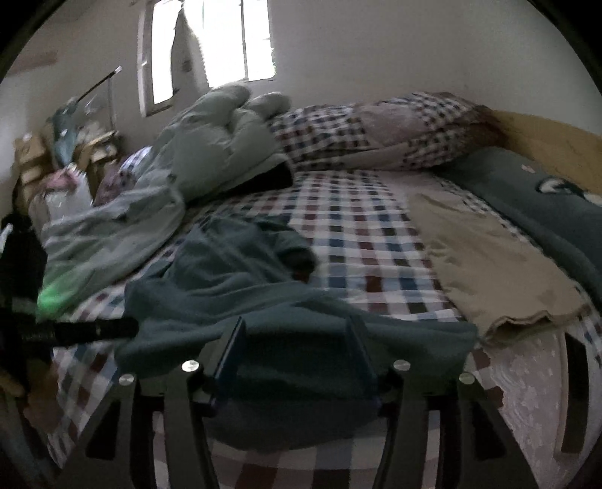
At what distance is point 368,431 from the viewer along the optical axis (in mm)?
126

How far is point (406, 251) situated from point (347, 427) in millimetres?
288

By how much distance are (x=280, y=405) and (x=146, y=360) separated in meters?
0.099

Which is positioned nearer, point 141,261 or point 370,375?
point 370,375

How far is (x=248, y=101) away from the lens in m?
0.694

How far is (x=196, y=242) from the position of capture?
0.765 ft

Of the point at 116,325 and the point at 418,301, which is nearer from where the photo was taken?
the point at 116,325

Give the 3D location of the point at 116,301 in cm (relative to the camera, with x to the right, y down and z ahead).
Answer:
(-25.3, 5.6, 24.9)

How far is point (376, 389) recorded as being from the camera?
6.8 cm

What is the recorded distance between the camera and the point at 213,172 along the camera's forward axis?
48.5 cm

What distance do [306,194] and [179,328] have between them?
465 mm

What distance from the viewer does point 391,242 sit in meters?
0.367

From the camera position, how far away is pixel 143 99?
102.6cm

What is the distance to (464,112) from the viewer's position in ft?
1.849

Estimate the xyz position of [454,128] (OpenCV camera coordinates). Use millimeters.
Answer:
(589, -495, 607)

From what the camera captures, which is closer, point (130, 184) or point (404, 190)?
point (404, 190)

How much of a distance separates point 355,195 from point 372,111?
440 millimetres
